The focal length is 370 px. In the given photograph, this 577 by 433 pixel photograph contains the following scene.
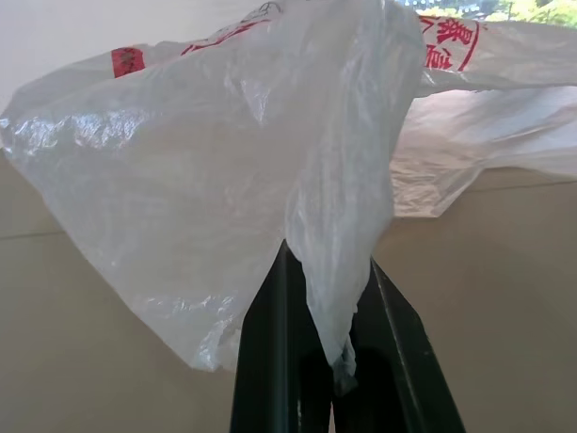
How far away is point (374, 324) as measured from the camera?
0.203 ft

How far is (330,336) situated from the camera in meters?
0.062

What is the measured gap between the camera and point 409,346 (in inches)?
2.34

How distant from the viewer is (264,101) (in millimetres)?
134

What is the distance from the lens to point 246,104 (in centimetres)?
13.7

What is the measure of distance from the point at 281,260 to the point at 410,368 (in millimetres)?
28

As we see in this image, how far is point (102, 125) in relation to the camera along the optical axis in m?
0.157

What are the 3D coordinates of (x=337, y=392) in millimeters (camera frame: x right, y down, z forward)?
(8, 30, 63)

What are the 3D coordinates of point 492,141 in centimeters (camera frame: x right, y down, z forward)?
(12.5, -4.6, 22.8)

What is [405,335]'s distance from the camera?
0.061 m

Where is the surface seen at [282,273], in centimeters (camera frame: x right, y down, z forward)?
(-0.1, 1.0, 6.7)

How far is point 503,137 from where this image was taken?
22.8 cm

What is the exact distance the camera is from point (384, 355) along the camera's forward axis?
2.29 inches
